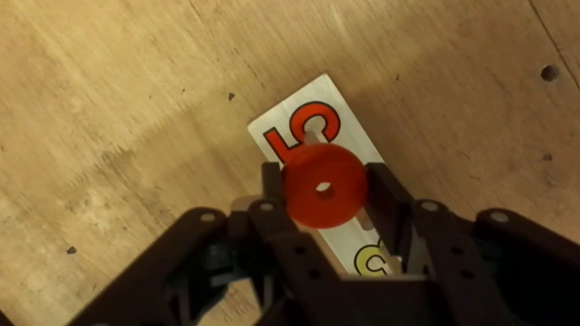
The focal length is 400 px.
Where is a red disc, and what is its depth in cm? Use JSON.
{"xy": [324, 176], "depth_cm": 15.8}
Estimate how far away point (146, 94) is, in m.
0.231
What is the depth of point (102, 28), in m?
0.224
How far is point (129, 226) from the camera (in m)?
0.248
